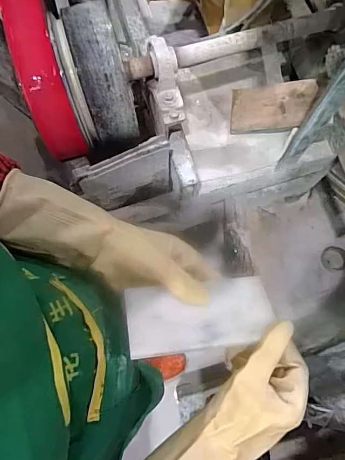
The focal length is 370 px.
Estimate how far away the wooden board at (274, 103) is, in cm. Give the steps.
Edges: (231, 109), (316, 97)
Real span ~ 21.6 cm
Span in pixels = sqrt((316 - 231)**2 + (109 - 97)**2) = 86 px
Distance from the camera = focal length * real span / span in pixels = 370 * 21.6 / 86 = 92.9 cm
